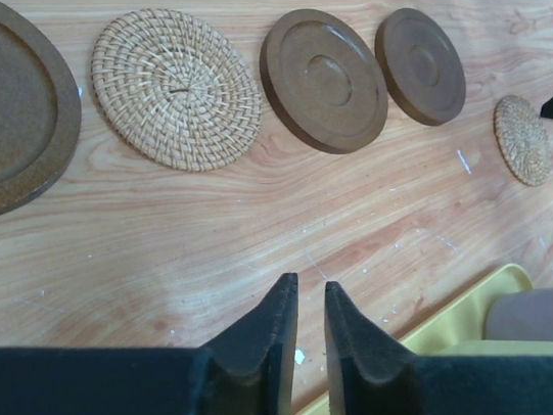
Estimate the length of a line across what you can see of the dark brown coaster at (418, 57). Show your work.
Actual size ≈ 10.6 cm
Edge pixels: (393, 13), (447, 120)
Apparent size = √((447 − 393)² + (120 − 13)²) = 120 px
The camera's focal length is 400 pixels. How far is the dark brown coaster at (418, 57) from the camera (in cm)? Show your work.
Distance from the camera = focal length × actual size ÷ apparent size = 400 × 10.6 ÷ 120 = 35.3 cm
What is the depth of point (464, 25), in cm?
43.1
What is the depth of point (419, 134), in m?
0.35
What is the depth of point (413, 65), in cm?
35.4
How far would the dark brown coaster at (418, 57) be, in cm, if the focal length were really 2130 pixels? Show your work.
Distance from the camera = focal length × actual size ÷ apparent size = 2130 × 10.6 ÷ 120 = 188.2 cm
